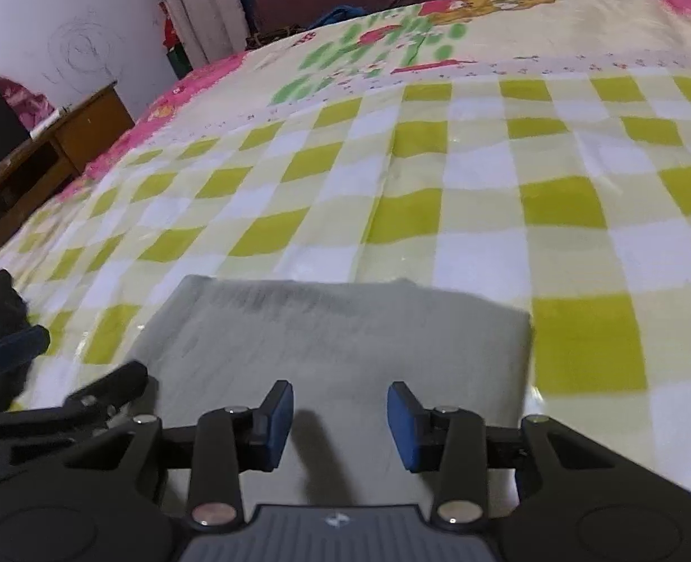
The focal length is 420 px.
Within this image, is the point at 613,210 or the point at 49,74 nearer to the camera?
the point at 613,210

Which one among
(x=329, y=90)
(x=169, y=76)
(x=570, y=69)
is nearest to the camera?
(x=570, y=69)

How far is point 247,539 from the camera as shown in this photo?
5.0 cm

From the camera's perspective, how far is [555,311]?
0.189 m

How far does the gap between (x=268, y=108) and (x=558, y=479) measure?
62.9 centimetres

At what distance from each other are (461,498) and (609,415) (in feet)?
0.416

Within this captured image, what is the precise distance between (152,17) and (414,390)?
2748 mm

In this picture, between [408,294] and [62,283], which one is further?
[62,283]

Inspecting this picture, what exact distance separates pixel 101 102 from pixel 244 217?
1.446 meters

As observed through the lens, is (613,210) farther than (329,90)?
No

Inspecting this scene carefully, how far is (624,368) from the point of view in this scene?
0.154 metres

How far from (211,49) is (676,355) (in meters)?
2.518

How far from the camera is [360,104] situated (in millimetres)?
464

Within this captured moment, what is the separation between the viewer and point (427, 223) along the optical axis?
0.888 ft

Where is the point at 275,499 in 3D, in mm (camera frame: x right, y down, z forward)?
(-27, 83, 142)

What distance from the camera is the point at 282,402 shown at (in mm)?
114

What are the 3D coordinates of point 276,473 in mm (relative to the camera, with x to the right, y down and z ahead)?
(-27, 76, 151)

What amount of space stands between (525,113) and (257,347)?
0.320 metres

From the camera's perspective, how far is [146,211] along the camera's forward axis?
435 millimetres

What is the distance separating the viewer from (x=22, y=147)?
1.282 metres

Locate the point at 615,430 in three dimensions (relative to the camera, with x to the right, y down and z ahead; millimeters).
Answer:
(112, 61, 138)

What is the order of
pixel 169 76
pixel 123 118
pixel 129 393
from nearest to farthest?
pixel 129 393 → pixel 123 118 → pixel 169 76

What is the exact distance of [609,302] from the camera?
0.180 metres
